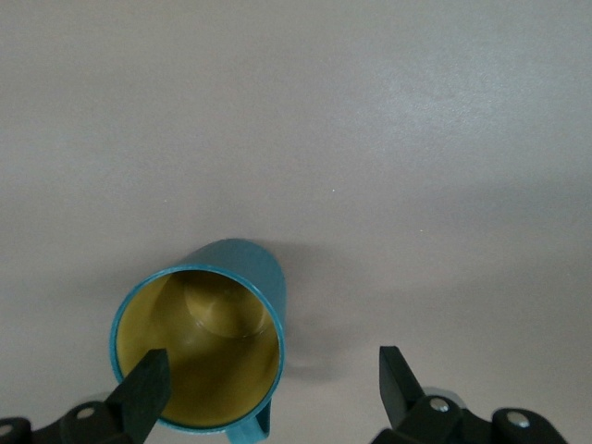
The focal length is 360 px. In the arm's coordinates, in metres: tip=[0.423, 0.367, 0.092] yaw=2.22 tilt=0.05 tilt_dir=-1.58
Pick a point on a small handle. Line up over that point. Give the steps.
Small handle: at (253, 430)
Going straight down, the gripper lands at: (274, 353)
Offset right in the image ≈ -0.012 m
Offset up in the image ≈ -0.044 m
Image right, in the arm's axes = (cos(yaw), sin(yaw)) = (cos(2.22), sin(2.22)) = (-0.605, 0.797)
Image up, in the arm's axes = (-sin(yaw), cos(yaw)) = (-0.797, -0.605)
Move = offset right * image right + offset up * image up = -0.012 * (-0.605, 0.797) + (-0.044) * (-0.797, -0.605) = (0.042, 0.017) m
Goal = tip + move = (0.423, 0.367) + (0.042, 0.017) = (0.465, 0.384) m
Length of the move = sqrt(0.042^2 + 0.017^2) = 0.045 m
Lined up already (within 0.02 m)? 0.045 >= 0.02, so no
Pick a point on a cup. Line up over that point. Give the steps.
Cup: at (213, 309)
Going straight down, the gripper lands at: (274, 353)
Offset right in the image ≈ -0.052 m
Offset up in the image ≈ -0.008 m (as if seen from straight overhead; perspective puts the point's pixel above the landing spot)
Image right, in the arm's axes = (cos(yaw), sin(yaw)) = (cos(2.22), sin(2.22)) = (-0.605, 0.797)
Image up, in the arm's axes = (-sin(yaw), cos(yaw)) = (-0.797, -0.605)
Move = offset right * image right + offset up * image up = -0.052 * (-0.605, 0.797) + (-0.008) * (-0.797, -0.605) = (0.038, -0.037) m
Goal = tip + move = (0.423, 0.367) + (0.038, -0.037) = (0.461, 0.330) m
Length of the move = sqrt(0.038^2 + (-0.037)^2) = 0.053 m
Lined up already (within 0.02 m)? 0.053 >= 0.02, so no
